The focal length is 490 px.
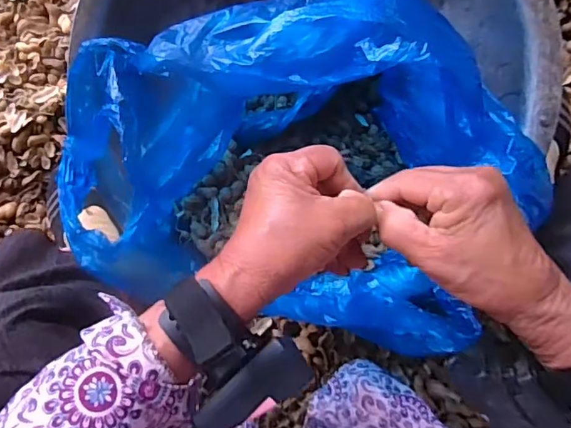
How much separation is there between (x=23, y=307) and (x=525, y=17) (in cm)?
48.9

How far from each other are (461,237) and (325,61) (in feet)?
0.525

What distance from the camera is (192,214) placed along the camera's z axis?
49.7 centimetres

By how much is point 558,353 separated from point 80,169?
0.374 m

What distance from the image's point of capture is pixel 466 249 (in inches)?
11.63

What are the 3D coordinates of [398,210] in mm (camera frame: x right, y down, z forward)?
(65, -5, 317)

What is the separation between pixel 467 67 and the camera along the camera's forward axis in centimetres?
43.2

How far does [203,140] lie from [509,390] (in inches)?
11.27

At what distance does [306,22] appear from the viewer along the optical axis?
357 mm

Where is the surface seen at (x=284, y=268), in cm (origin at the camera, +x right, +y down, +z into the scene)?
(-0.3, 2.8, 28.3)

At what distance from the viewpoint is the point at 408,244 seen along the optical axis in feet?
1.012

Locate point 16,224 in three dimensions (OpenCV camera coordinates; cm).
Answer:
(-36.9, 1.3, 63.5)

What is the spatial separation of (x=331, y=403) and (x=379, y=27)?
0.316 m

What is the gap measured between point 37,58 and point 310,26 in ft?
1.517

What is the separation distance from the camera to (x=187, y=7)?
20.03 inches

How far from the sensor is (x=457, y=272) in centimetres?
30.1

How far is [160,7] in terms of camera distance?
0.485 meters

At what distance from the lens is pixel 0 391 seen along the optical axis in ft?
0.906
